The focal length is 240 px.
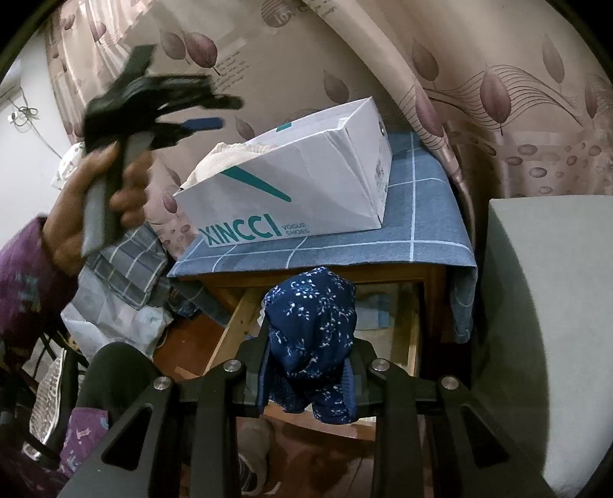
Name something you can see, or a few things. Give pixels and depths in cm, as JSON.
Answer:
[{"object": "open drawer", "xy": [415, 341], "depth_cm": 28.4}, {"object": "dark blue underwear", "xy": [312, 326], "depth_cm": 8.5}]

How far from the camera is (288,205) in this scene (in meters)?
0.255

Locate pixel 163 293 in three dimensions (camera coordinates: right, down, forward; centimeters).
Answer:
(-66.3, 15.3, 95.2)

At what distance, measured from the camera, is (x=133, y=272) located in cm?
84.0

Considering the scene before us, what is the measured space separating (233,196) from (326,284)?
0.219m

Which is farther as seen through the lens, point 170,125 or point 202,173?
point 202,173

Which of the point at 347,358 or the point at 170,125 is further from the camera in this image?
the point at 170,125

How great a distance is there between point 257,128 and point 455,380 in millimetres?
680

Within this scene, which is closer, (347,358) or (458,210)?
(347,358)

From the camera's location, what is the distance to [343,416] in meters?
0.093

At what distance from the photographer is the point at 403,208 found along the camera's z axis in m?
0.241

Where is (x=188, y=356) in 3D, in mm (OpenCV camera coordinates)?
(-525, 432, 903)

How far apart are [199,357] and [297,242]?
0.862 m

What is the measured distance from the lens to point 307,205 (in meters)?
0.246

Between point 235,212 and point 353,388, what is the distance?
0.888ft

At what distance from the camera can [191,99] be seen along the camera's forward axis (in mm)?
169

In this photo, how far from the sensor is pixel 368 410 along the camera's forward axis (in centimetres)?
6.5

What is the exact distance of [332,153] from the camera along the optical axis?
196mm
